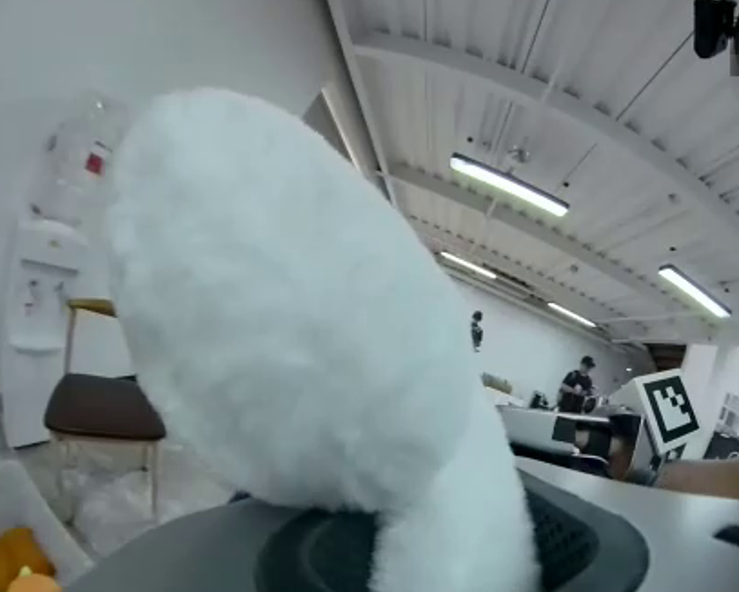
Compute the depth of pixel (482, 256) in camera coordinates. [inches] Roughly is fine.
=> 162
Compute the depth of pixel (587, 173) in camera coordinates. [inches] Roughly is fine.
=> 70
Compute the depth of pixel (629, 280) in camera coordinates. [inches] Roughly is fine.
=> 100
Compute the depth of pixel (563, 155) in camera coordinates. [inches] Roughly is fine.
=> 71
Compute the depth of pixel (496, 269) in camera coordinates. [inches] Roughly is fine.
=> 159
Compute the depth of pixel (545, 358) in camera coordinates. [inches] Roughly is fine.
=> 146
